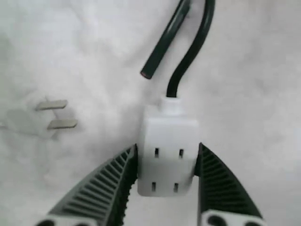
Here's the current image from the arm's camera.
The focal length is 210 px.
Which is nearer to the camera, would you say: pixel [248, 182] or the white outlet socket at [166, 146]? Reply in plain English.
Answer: From the camera's viewpoint, the closer of pixel [248, 182] and the white outlet socket at [166, 146] is the white outlet socket at [166, 146].
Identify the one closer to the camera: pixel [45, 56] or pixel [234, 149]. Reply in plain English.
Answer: Checking pixel [45, 56] against pixel [234, 149], the one with less depth is pixel [45, 56].
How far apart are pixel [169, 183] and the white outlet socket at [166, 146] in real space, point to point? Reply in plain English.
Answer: Straight-line distance, pixel [169, 183] to the white outlet socket at [166, 146]: 2.2 cm.
